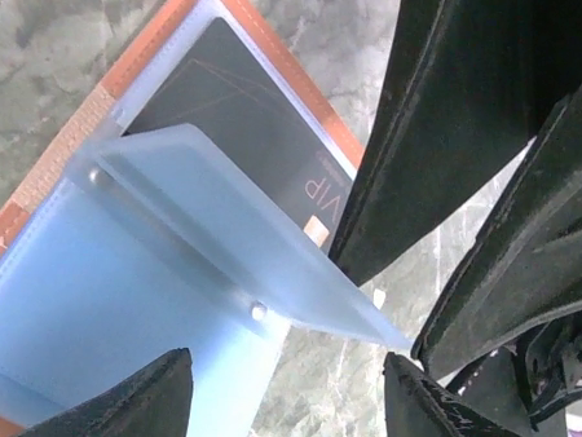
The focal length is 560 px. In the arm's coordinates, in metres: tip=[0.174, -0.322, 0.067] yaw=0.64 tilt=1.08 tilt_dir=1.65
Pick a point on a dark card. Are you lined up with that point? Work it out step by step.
Dark card: pixel (220, 95)
Going straight down, the gripper lands at: (177, 343)
Offset right in the picture ≈ 0.004 m
Offset up in the picture ≈ 0.079 m
Picture right, in the arm's axes = (cos(yaw), sin(yaw)) = (cos(0.64), sin(0.64)) = (0.802, 0.597)
Picture up, in the arm's axes = (-sin(yaw), cos(yaw)) = (-0.597, 0.802)
Move = offset right · picture right + offset up · picture up = 0.004 · (0.802, 0.597) + 0.079 · (-0.597, 0.802) = (-0.044, 0.066) m
Target = tip + move = (0.174, -0.322) + (-0.044, 0.066) = (0.130, -0.256) m
Length of the move = √((-0.044)² + 0.066²) = 0.079 m
Lined up (within 0.02 m)? 0.079 ≥ 0.02, so no
